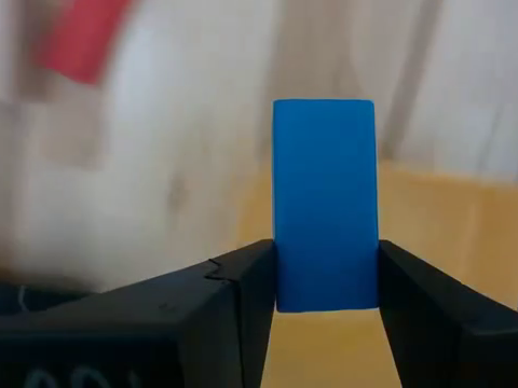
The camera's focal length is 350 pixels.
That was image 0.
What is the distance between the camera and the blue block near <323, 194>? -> It's roughly 10.2 cm from the lens.
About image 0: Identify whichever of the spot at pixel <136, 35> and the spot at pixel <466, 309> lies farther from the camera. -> The spot at pixel <136, 35>, by depth.
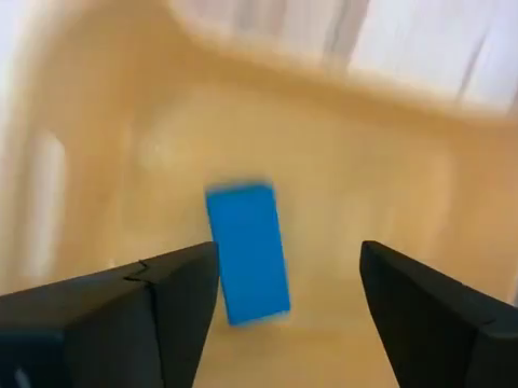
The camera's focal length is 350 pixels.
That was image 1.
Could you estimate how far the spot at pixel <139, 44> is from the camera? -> Looks like 16.6 cm.
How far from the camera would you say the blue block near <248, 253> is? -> The camera is 16.3 cm from the blue block near <248, 253>.
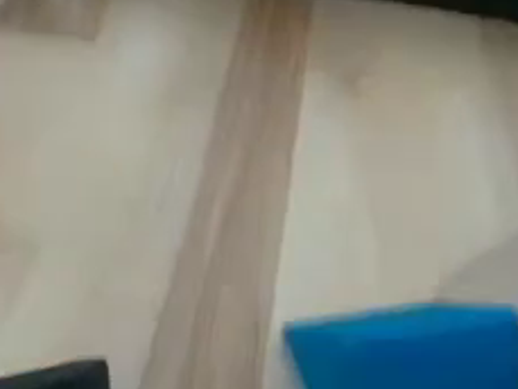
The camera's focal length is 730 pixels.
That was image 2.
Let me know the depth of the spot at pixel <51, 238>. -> 13.3 cm.
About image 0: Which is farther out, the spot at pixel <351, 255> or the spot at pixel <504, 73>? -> The spot at pixel <504, 73> is further.
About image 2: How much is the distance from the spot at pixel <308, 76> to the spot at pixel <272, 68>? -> About 0.9 cm.
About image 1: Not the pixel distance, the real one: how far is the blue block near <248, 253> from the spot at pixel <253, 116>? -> Approximately 7.1 cm.
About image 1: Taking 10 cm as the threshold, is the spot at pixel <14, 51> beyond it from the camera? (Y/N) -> Y
